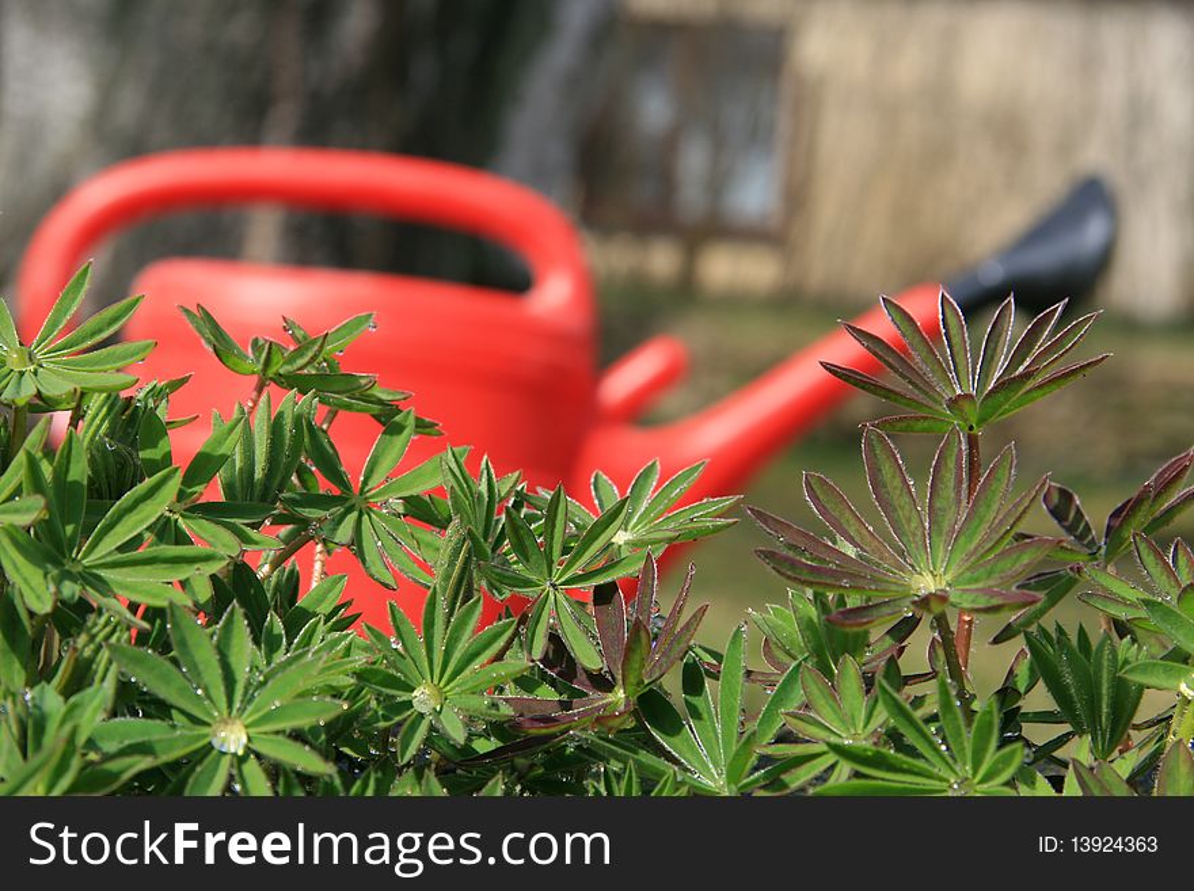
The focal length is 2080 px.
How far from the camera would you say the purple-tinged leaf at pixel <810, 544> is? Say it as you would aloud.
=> forty-eight centimetres
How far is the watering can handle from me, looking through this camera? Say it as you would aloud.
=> one hundred sixteen centimetres
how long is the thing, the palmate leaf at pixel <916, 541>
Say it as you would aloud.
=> seven centimetres
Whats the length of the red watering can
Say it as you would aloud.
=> fifty-eight centimetres
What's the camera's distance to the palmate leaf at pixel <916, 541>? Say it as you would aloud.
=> forty-eight centimetres
